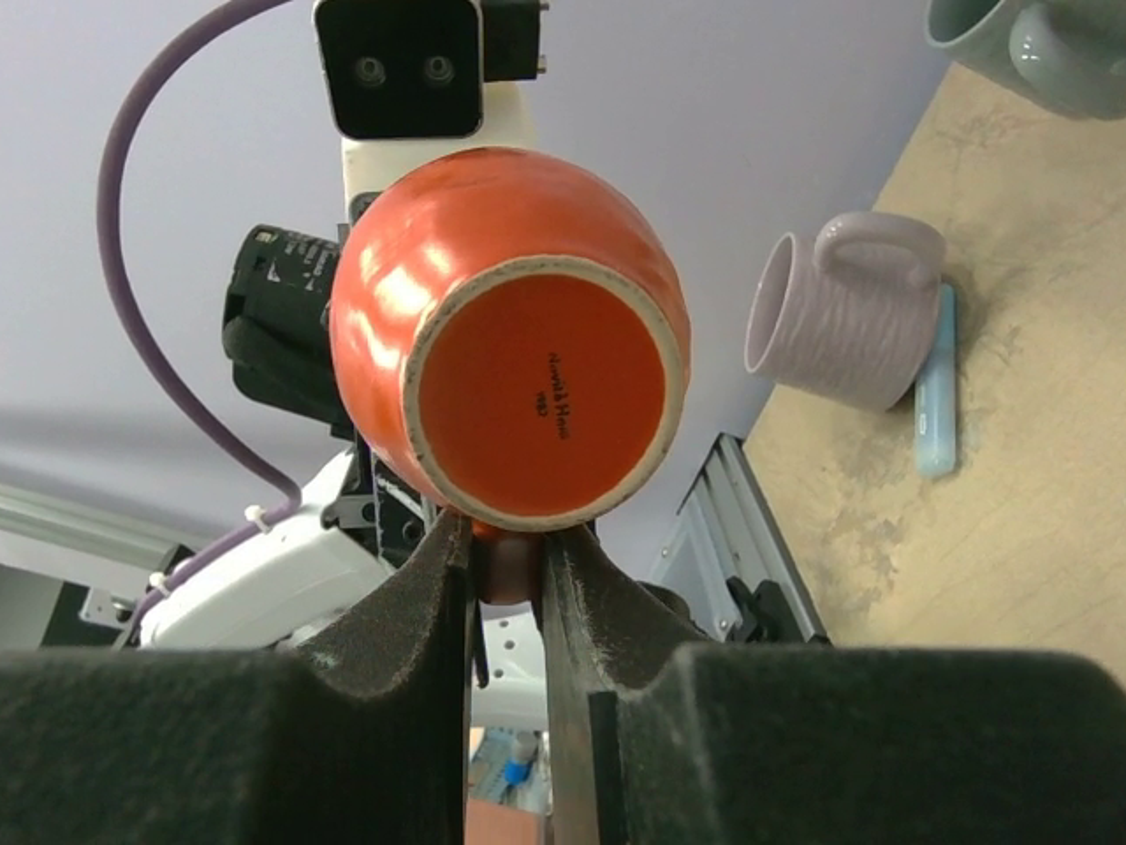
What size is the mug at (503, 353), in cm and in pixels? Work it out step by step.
Real span ≈ 5.3 cm
Endpoints: (444, 503), (578, 168)
Span in the image = √((578 − 444)² + (503 − 168)²) = 361 px
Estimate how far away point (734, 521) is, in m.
0.639
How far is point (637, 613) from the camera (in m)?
0.089
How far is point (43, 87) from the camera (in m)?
0.575
